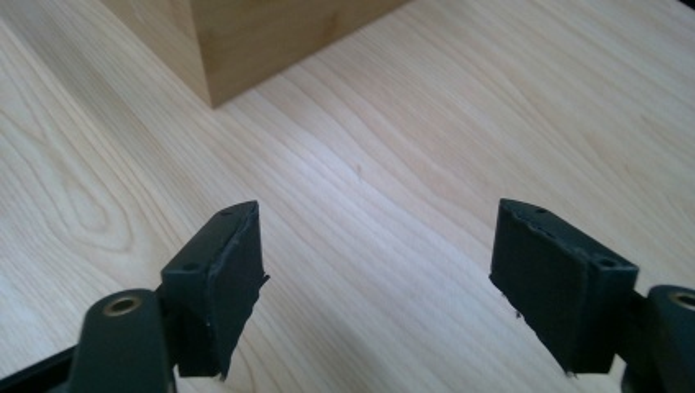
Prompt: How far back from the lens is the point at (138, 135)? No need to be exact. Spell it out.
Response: seventeen centimetres

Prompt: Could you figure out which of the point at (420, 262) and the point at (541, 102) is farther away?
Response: the point at (541, 102)

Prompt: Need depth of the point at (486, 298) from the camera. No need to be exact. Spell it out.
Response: sixteen centimetres

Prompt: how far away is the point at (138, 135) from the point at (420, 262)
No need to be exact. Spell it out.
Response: fifteen centimetres

